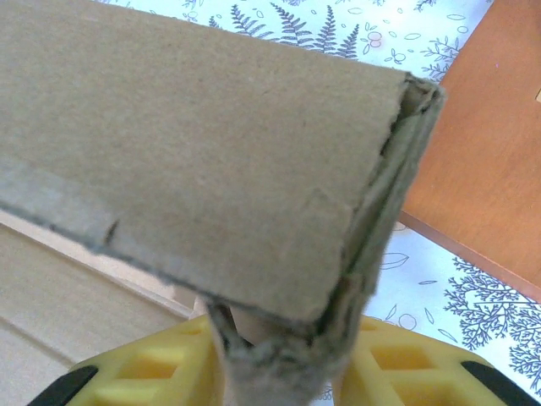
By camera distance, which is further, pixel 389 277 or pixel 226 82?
pixel 389 277

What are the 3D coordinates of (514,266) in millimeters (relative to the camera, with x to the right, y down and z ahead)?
(114, 30, 153)

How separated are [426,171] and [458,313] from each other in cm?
7.4

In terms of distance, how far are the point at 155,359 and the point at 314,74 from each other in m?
0.073

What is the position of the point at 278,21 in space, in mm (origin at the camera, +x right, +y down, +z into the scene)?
(4, -133, 241)

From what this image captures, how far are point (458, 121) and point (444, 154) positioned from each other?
22 millimetres

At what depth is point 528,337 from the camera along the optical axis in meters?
0.159

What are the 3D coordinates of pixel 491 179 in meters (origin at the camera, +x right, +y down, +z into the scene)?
(0.111, -0.012, 0.167)

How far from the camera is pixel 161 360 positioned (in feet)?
0.235

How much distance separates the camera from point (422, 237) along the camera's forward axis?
18.0cm

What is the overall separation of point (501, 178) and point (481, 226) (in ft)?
0.092

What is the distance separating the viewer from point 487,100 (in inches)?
7.09

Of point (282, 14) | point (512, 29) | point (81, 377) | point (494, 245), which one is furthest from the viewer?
point (282, 14)

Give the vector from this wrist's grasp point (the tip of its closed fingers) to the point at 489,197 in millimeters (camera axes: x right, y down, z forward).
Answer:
(108, -38, 71)

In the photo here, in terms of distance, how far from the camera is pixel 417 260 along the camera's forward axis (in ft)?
0.582

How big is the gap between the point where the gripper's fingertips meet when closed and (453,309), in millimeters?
119

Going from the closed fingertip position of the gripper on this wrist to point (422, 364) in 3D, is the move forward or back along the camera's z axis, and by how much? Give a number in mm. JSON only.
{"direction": "back", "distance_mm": 25}

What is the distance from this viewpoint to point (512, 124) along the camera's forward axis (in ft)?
0.569

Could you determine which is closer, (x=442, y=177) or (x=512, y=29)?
(x=442, y=177)

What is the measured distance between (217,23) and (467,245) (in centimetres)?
22.8

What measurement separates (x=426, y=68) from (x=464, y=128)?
5.9cm

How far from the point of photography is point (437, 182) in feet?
0.559

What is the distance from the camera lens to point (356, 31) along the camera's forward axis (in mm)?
229

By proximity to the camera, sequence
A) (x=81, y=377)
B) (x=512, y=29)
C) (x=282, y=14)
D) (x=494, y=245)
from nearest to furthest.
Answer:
(x=81, y=377), (x=494, y=245), (x=512, y=29), (x=282, y=14)

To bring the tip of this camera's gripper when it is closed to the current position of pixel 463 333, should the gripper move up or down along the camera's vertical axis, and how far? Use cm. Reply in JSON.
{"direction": "down", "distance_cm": 3.0}

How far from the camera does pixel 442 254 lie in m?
0.176

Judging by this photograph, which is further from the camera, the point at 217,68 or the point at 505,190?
the point at 505,190
